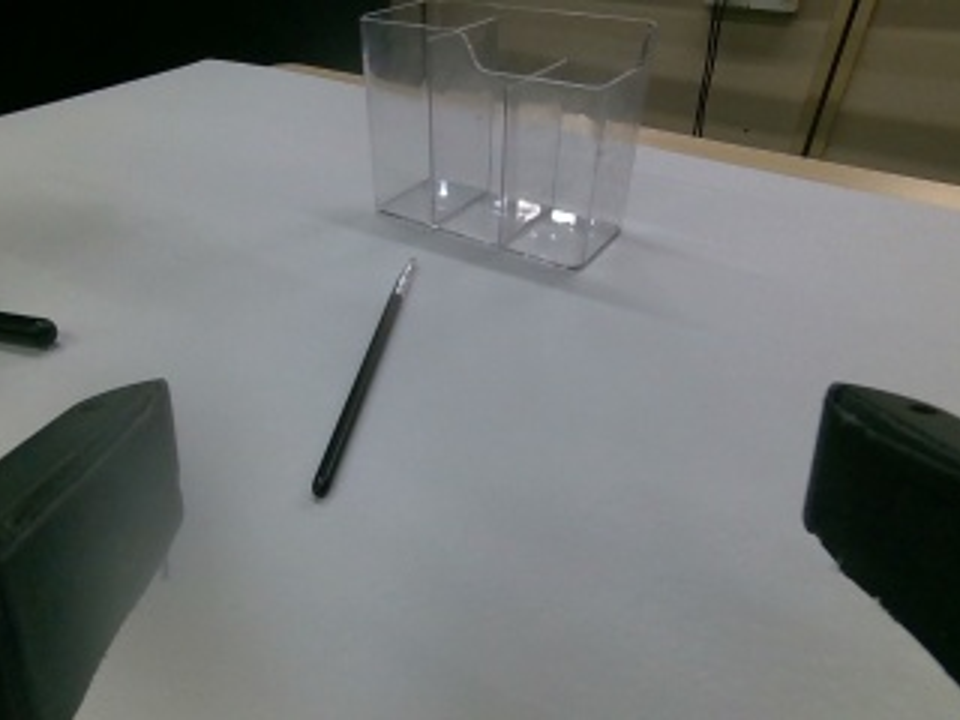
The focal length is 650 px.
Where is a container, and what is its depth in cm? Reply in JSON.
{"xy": [505, 85], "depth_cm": 27.9}
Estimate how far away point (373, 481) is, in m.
0.210
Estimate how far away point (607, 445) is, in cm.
22.0
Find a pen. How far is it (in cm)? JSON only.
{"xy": [349, 412], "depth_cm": 23.1}
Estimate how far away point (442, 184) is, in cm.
32.8
